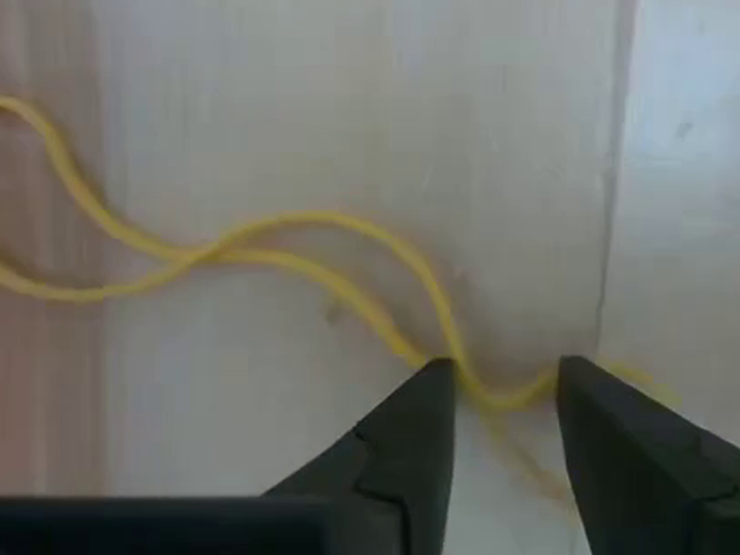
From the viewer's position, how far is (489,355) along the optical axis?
4.01 inches

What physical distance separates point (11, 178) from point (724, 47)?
123mm

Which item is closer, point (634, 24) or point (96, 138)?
point (634, 24)

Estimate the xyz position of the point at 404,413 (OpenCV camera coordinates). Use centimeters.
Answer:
(0.5, 1.8, 8.0)

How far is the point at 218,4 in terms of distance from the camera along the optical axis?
0.10 meters

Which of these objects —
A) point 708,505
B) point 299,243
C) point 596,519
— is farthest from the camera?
point 299,243

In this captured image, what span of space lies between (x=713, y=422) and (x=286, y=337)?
7.7 cm

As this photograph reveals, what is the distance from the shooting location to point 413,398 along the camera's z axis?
8.5cm

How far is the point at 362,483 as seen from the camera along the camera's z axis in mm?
62

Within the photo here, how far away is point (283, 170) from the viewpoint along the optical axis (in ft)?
0.34

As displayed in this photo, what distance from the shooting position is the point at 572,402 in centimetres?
9.1

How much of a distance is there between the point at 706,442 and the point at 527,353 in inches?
1.45

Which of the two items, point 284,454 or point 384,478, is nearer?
point 384,478

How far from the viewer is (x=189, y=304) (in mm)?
111

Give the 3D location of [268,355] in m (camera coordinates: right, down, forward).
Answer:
(-0.018, 0.014, 0.110)

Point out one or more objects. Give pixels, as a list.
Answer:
- yellow rubber band (143, 275)

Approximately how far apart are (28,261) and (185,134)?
3.9 cm

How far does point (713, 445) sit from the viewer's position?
66 millimetres
